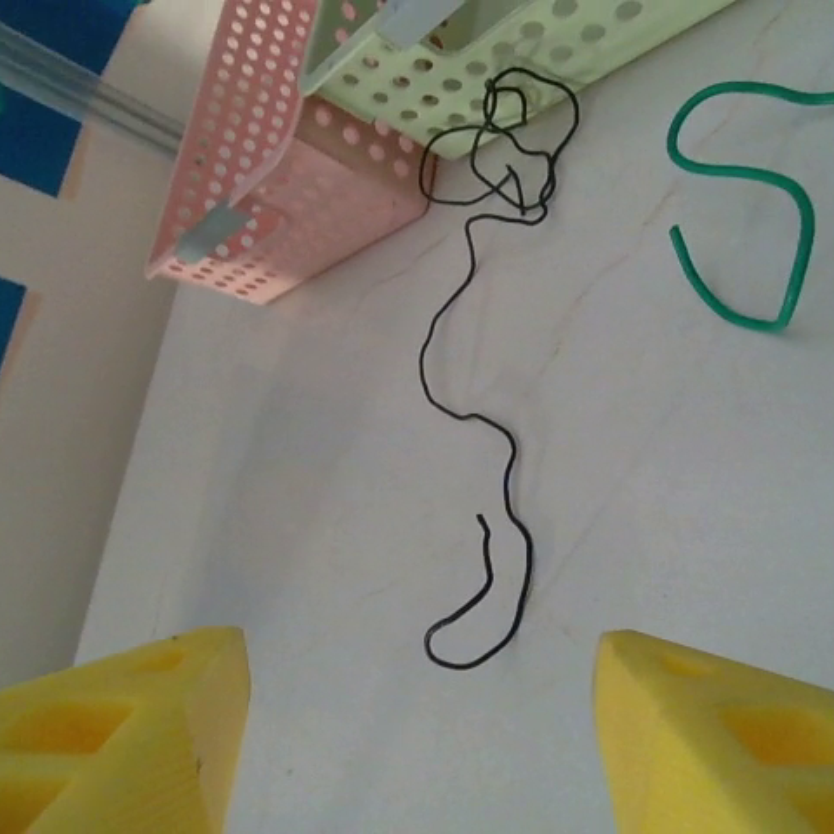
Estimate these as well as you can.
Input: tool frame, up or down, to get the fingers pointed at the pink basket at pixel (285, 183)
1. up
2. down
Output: 1
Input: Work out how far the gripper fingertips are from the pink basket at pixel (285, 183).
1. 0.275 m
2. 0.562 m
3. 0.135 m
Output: 1
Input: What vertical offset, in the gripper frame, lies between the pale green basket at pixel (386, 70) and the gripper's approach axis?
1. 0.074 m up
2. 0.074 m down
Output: 1
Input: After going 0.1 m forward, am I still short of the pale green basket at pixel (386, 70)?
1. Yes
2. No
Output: 1
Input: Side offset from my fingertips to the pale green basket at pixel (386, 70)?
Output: 0.014 m to the left.
